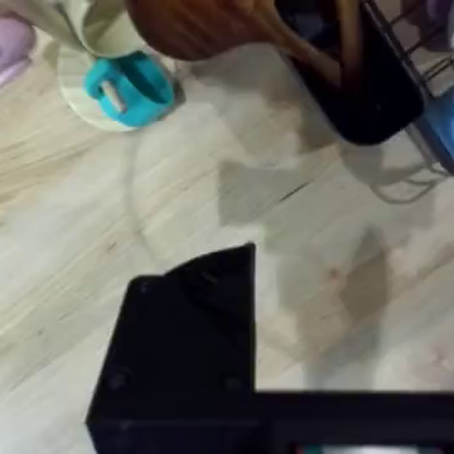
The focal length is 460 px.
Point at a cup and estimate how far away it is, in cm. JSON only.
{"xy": [136, 76], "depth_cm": 33.7}
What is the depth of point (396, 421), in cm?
10.3
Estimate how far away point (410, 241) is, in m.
0.42
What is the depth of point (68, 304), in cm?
43.5
